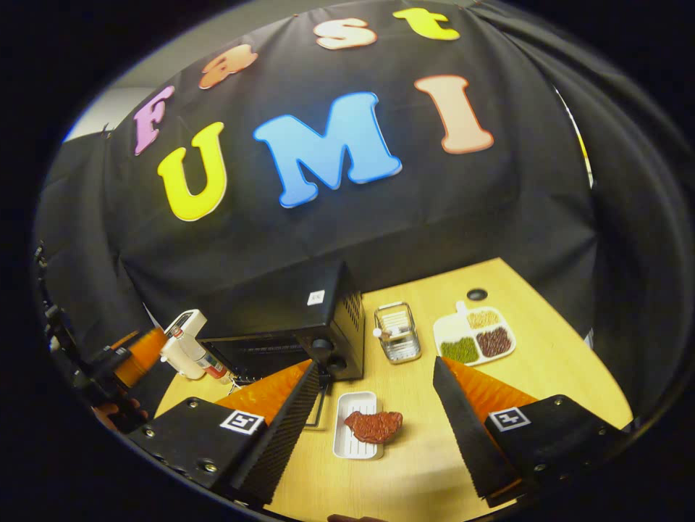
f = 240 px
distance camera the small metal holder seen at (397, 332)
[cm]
46.7 cm
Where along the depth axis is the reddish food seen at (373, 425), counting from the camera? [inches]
9.8 in
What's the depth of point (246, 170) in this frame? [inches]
22.6 in
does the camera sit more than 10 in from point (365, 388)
yep
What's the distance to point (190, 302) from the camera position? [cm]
70.3 cm
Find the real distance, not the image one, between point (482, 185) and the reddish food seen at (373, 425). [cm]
66.7 cm
